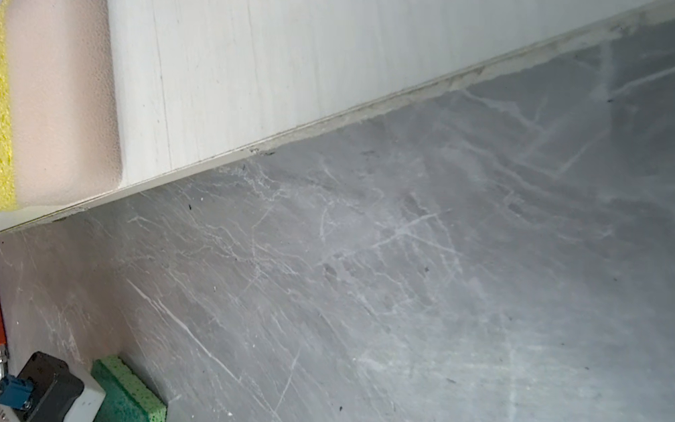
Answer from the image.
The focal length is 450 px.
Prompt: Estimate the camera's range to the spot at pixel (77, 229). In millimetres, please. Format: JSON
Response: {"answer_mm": 362}

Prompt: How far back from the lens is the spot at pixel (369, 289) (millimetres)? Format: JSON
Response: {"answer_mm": 218}

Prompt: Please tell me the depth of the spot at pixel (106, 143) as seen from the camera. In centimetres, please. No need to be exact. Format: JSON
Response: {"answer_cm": 21}

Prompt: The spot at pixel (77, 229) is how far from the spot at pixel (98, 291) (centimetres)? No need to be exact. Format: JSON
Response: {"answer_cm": 6}

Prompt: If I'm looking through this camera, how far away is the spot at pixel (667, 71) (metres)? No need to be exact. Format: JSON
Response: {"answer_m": 0.17}

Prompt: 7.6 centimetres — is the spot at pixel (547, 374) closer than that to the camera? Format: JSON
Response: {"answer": false}

